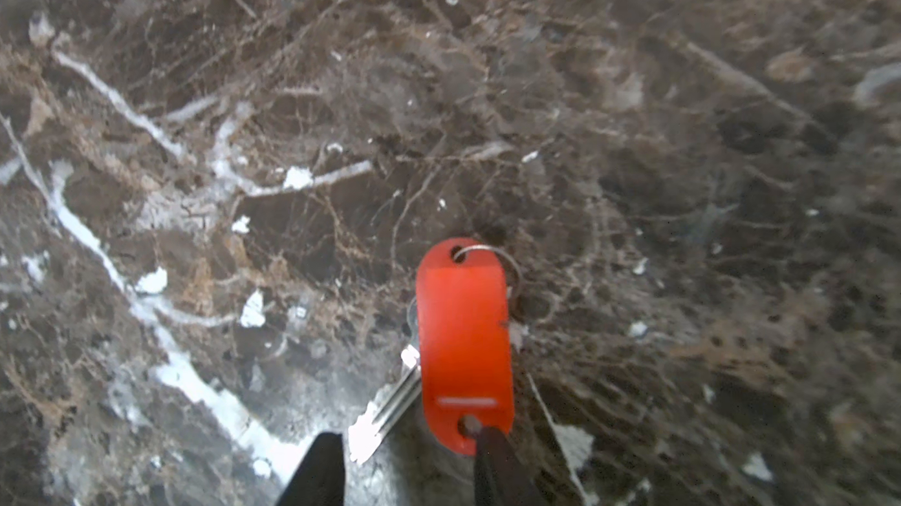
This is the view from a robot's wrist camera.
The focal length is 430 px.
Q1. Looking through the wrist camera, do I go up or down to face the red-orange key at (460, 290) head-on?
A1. The answer is up.

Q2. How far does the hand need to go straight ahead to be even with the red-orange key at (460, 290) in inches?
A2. That'd be 0.9 inches.

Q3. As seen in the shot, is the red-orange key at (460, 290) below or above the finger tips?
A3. The red-orange key at (460, 290) appears above the finger tips in the shot.

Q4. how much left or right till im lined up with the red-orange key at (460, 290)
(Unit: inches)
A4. That's 0.5 inches to the right.

